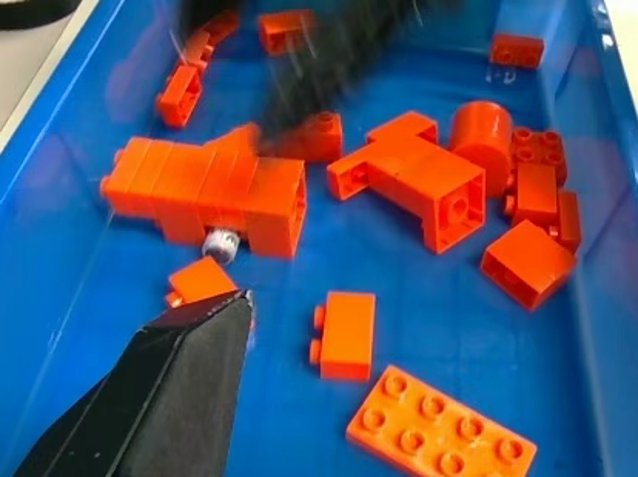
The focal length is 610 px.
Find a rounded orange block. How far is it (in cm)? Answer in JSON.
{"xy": [484, 125], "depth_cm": 27.0}
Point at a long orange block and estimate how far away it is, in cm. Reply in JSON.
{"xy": [524, 260], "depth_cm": 24.5}
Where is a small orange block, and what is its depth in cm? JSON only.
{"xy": [432, 437], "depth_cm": 20.2}
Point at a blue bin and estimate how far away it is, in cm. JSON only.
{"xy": [42, 283], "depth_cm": 20.8}
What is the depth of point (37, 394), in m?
0.208
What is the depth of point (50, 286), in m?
0.213
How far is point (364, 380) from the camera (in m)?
0.221
